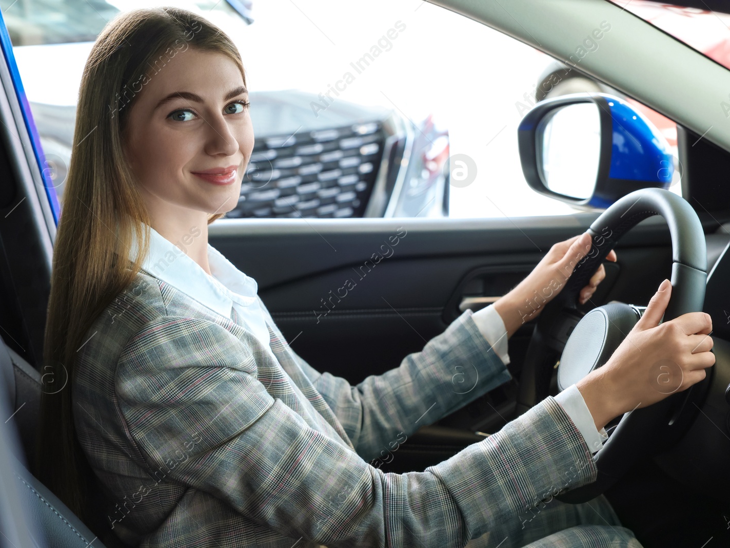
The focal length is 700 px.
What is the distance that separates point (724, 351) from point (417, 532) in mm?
518

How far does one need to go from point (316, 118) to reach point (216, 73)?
2106 millimetres

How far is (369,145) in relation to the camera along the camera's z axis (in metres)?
3.20

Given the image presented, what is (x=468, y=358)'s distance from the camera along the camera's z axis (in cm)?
136

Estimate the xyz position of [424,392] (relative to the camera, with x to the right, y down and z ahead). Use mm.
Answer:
(118, 234, 1395)

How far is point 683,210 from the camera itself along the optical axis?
977 millimetres

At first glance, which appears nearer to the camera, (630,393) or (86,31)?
(630,393)

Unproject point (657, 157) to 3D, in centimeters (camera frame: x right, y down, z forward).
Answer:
(58, -23, 140)

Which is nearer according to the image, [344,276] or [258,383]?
[258,383]

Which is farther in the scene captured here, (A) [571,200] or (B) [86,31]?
(B) [86,31]

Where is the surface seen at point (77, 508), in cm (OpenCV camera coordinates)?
(-40, 33, 98)

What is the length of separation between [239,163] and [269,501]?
0.51 m

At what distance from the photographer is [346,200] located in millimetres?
3208

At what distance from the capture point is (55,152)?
2623 mm

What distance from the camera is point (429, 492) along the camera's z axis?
3.02 ft

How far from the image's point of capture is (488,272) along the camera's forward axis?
1.70 meters

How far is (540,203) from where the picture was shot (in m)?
2.11

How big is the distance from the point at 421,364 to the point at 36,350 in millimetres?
776

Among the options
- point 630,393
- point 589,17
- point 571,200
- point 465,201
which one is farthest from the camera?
point 465,201

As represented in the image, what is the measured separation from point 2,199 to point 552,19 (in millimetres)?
1081

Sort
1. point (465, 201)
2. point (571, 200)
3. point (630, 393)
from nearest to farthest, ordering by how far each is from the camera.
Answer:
point (630, 393)
point (571, 200)
point (465, 201)

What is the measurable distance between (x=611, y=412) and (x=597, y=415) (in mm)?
17

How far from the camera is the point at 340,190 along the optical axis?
10.5ft
